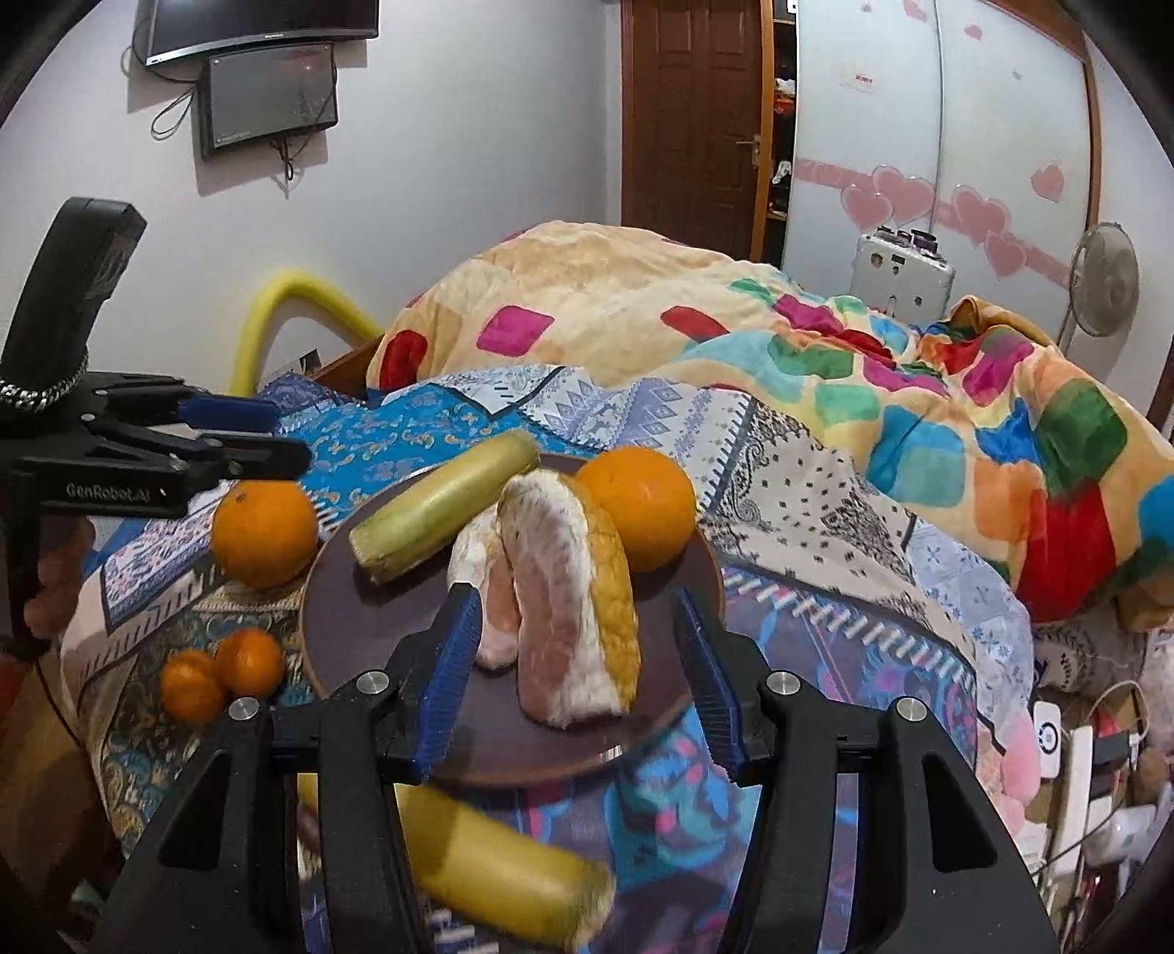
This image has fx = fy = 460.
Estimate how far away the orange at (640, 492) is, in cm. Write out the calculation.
Physical size: about 5.7 cm
Edge pixels: (614, 449), (678, 553)
Apparent size = sqrt((678 - 614)^2 + (553 - 449)^2) = 122 px
Distance = focal length * physical size / apparent size = 460 * 5.7 / 122 = 21.5 cm
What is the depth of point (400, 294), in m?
1.398
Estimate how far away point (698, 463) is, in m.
0.356
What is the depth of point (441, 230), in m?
1.444
